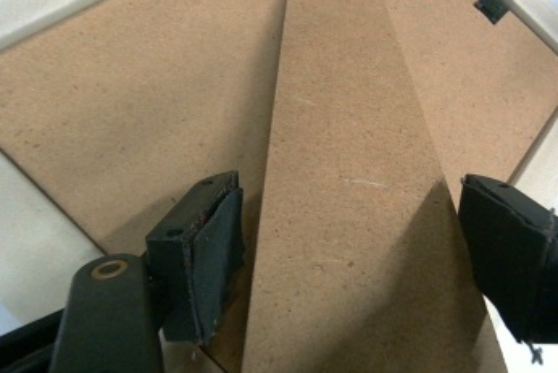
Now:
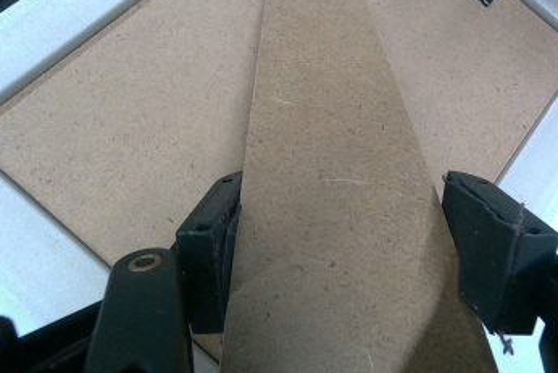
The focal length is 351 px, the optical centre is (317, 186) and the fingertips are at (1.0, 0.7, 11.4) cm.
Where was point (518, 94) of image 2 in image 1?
[525, 107]
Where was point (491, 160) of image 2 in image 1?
[501, 166]
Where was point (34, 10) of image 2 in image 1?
out of view
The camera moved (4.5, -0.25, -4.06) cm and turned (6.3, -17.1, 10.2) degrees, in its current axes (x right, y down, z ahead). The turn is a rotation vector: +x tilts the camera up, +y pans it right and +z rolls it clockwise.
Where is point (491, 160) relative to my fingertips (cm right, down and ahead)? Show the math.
Same point in image 1: (501, 166)
Lens distortion: small
Corrected for the turn = (501, 166) rotated by (-6.3, 17.1, -10.2) degrees = (658, 154)
Parallax in x = 658 − 491 = 167 px
Pixels from centre = 658 − 317 = 341 px
Depth = (focal length × move right − pixels from centre × move ahead) / parallax = (351 × 4.5 − 341 × (-4.06)) / 167 = (1579.5 − (-1384.46)) / 167 = 2963.96 / 167 = 17.7 cm
Right of the camera = (x − centre x) × depth / focal length = (491 − 317) × 17.7 / 351 = 8.8 cm
Down from the camera = (y − centre y) × depth / focal length = (160 − 186) × 17.7 / 351 = -1.3 cm
Offset = (right, down, depth) − fingertips = (8.8, -1.3, 17.7) − (1.0, 0.7, 11.4) = (7.8, -2.0, 6.3) cm
Between the fingers? no
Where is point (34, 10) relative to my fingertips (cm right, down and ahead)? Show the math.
Same point in image 1: out of view, so can't triangulate
Depth ≈ 17.1 cm
Right of the camera = (x − centre x) × depth / focal length = (34 − 317) × 17.1 / 351 = -13.8 cm
Down from the camera = (y − centre y) × depth / focal length = (10 − 186) × 17.1 / 351 = -8.6 cm
Offset = (right, down, depth) − fingertips = (-13.8, -8.6, 17.1) − (1.0, 0.7, 11.4) = (-14.8, -9.3, 5.7) cm
Between the fingers? no
